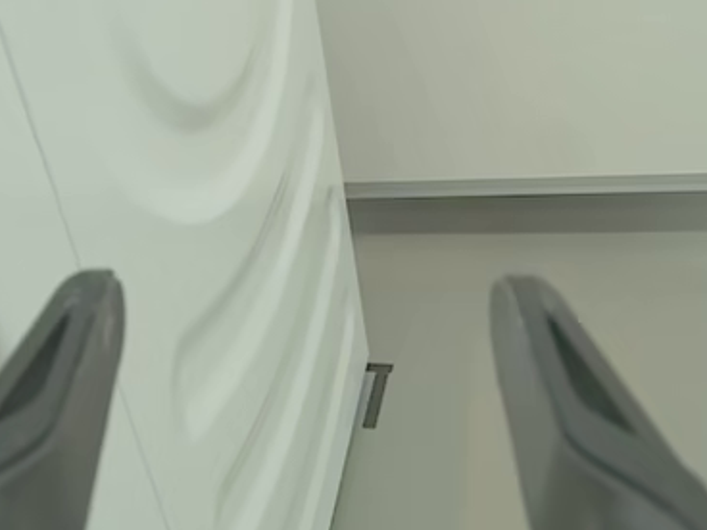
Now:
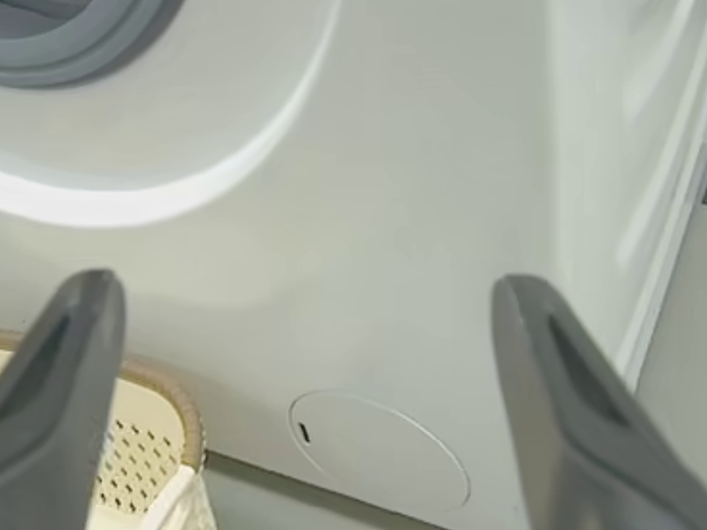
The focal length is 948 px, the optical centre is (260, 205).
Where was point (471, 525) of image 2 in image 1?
out of view
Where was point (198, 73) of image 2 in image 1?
out of view
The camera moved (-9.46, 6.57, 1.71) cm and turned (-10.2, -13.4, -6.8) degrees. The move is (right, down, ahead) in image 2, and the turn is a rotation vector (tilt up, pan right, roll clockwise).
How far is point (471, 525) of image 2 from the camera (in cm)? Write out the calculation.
Same point in image 1: out of view, so can't triangulate
Estimated depth: about 50.4 cm
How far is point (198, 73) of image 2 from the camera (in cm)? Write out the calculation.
Same point in image 1: out of view, so can't triangulate
Estimated depth: about 40.1 cm
